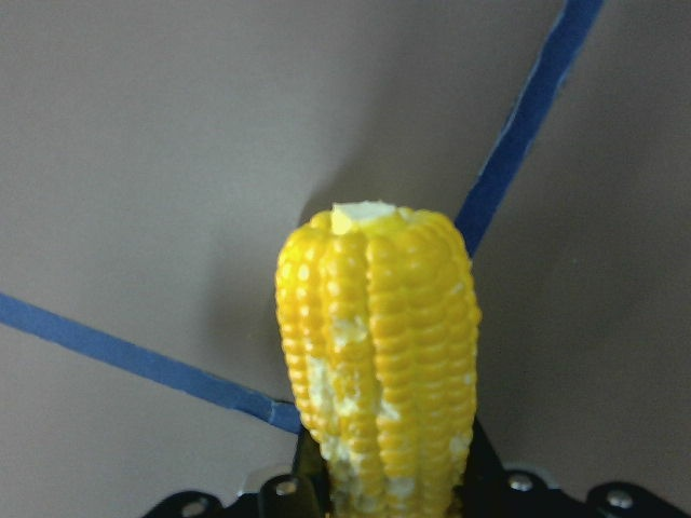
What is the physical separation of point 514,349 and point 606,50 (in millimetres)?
92

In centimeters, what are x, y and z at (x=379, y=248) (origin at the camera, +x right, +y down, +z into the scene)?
(0.7, -0.3, 10.5)

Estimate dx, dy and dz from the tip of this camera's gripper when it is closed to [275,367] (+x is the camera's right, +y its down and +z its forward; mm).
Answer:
(-36, -23, 3)

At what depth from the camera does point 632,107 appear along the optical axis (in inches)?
5.60

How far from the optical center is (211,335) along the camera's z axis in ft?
0.526

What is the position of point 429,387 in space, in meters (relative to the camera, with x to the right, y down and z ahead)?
(0.018, 0.028, 0.112)

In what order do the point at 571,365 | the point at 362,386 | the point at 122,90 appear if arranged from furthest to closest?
the point at 571,365 → the point at 122,90 → the point at 362,386

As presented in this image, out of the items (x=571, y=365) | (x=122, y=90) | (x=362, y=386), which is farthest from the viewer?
(x=571, y=365)

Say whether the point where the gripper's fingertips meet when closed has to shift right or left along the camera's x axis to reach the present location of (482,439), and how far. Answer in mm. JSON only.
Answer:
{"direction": "right", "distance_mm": 24}

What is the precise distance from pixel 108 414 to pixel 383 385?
0.354ft

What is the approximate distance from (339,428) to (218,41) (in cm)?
10.7

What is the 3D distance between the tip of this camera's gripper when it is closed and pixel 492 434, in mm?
38

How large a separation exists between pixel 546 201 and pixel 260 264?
88mm

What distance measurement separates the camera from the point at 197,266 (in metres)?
0.154

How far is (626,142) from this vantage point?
0.145 meters

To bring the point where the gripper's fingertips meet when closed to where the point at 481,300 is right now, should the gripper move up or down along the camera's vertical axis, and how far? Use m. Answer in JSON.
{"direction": "up", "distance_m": 0.045}

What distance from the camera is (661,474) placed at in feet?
0.570

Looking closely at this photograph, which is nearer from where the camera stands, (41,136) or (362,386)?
(362,386)

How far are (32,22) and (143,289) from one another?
0.264ft

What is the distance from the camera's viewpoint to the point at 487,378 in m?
0.164

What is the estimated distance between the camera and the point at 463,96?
14.2cm

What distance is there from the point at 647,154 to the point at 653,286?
4.1 centimetres

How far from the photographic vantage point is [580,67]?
14.0cm

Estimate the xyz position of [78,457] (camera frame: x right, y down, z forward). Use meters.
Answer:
(-0.093, 0.067, 0.172)

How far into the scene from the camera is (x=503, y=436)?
170mm

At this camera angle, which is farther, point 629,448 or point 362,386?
point 629,448
